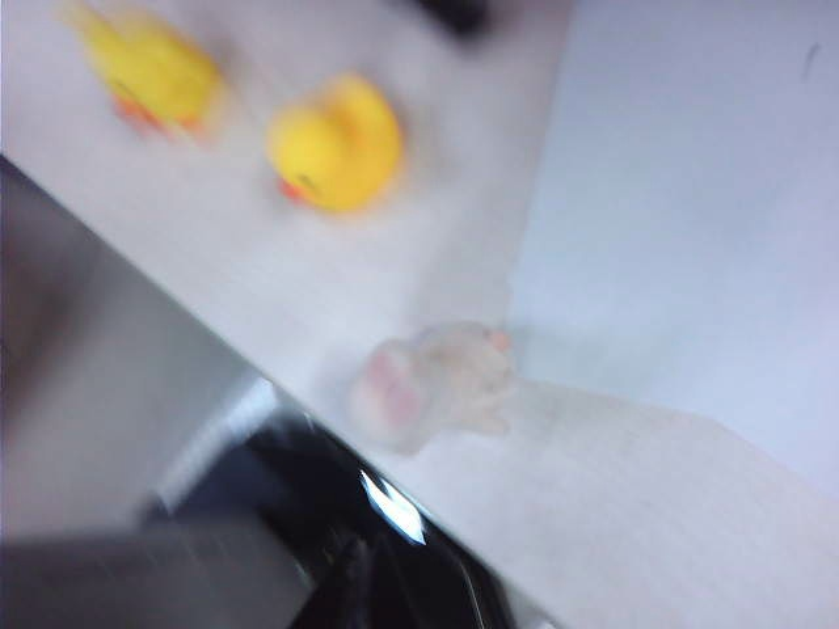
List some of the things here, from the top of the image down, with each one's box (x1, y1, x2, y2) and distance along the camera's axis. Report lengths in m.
1. yellow chick toy: [66, 4, 222, 135]; 0.222 m
2. yellow chick toy: [267, 75, 402, 212]; 0.200 m
3. white pink animal figurine: [350, 322, 514, 452]; 0.179 m

